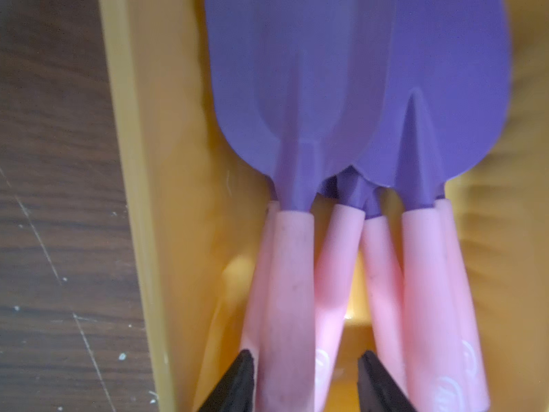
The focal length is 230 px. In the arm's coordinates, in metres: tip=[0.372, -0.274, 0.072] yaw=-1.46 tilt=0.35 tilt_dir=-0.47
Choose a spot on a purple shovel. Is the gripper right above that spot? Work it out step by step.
Purple shovel: pixel (300, 59)
Going straight down, the gripper lands at: (303, 347)
Error right in the image ≈ 0.003 m
Error up in the image ≈ 0.107 m
Image right, in the arm's axes = (cos(yaw), sin(yaw)) = (cos(-1.46), sin(-1.46)) = (0.111, -0.994)
Image up, in the arm's axes = (-sin(yaw), cos(yaw)) = (0.994, 0.111)
Move = error right × image right + error up × image up = 0.003 × (0.111, -0.994) + 0.107 × (0.994, 0.111) = (0.107, 0.009) m
New position = tip + move = (0.372, -0.274) + (0.107, 0.009) = (0.479, -0.265) m
Length of the move = √(0.107² + 0.009²) = 0.107 m
Lined up (within 0.02 m)? 0.107 ≥ 0.02, so no
